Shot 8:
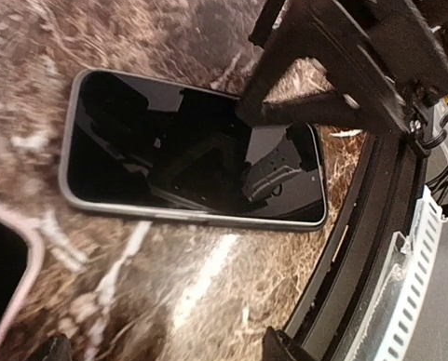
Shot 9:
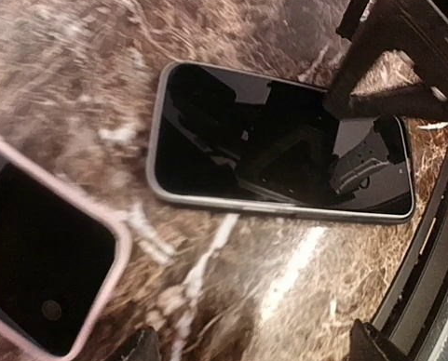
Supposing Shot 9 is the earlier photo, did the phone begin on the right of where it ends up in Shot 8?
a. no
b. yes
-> b
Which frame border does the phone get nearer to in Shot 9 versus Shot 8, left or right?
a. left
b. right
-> b
